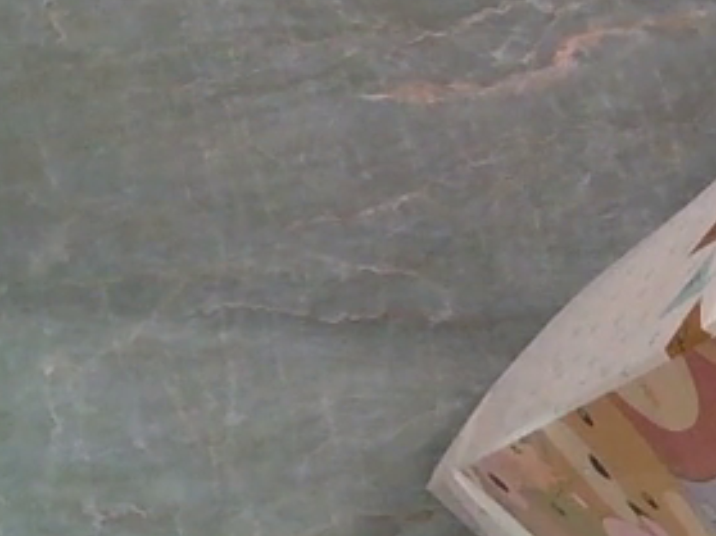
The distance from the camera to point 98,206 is 16.3 inches.
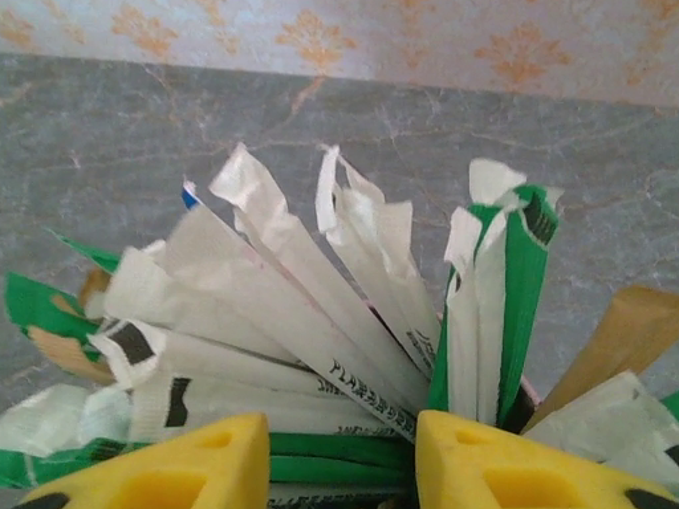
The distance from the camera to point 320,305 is 5.6 inches.
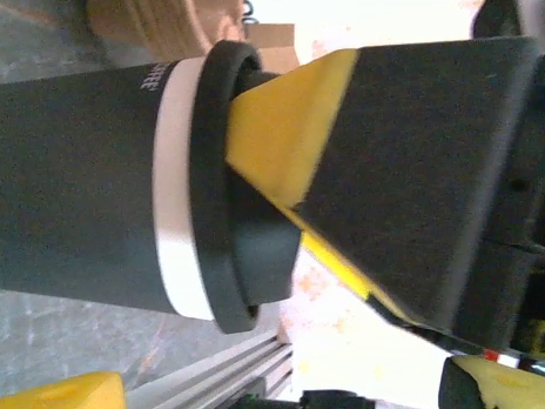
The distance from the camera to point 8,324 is 7.7 inches.
